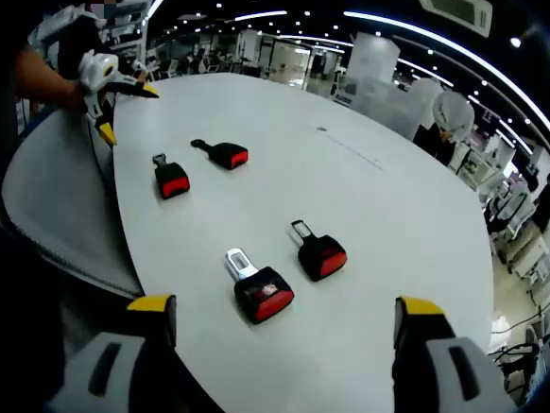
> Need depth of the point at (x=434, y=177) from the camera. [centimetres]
50.4 centimetres
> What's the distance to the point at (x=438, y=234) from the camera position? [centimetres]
29.5 centimetres
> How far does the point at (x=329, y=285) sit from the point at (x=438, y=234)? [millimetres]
278 millimetres
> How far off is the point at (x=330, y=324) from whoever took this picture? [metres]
0.172 metres
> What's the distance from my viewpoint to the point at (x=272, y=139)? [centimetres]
46.1 centimetres
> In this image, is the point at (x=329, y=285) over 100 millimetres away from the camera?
yep
